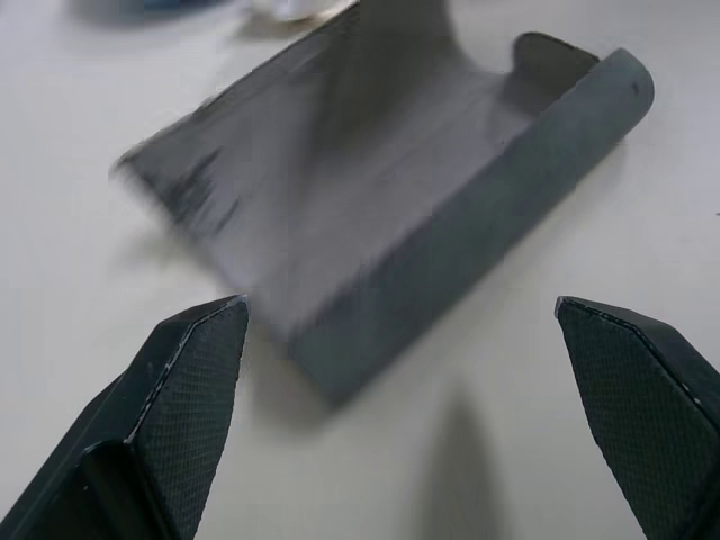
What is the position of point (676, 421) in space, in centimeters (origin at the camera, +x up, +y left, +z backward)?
(-2.1, -4.4, -6.2)

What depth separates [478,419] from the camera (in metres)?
0.118

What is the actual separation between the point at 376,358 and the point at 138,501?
74 mm

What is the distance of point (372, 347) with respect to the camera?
122 millimetres

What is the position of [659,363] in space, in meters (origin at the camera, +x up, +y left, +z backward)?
(-0.014, -0.045, -0.066)

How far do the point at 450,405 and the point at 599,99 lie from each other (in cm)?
10.9

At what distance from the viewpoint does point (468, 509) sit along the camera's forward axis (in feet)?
0.354

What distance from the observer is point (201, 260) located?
0.164 metres

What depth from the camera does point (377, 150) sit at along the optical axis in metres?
0.176

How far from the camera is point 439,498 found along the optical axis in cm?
11.1

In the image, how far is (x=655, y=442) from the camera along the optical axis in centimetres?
6.7

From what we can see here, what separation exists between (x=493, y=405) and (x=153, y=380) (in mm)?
88

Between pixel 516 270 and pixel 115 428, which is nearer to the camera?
pixel 115 428

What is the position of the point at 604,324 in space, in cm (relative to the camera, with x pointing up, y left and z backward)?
(-1.0, -4.5, -8.2)

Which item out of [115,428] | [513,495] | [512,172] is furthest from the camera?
[512,172]

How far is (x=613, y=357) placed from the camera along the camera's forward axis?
0.259ft

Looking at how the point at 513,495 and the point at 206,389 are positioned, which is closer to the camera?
the point at 206,389

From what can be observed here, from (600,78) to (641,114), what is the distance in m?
0.023

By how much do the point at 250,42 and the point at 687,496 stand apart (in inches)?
10.03

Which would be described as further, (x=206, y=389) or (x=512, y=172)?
(x=512, y=172)

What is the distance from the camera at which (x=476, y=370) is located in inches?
4.89

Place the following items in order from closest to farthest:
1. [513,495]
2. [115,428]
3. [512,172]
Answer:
[115,428]
[513,495]
[512,172]

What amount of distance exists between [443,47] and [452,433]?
167 mm
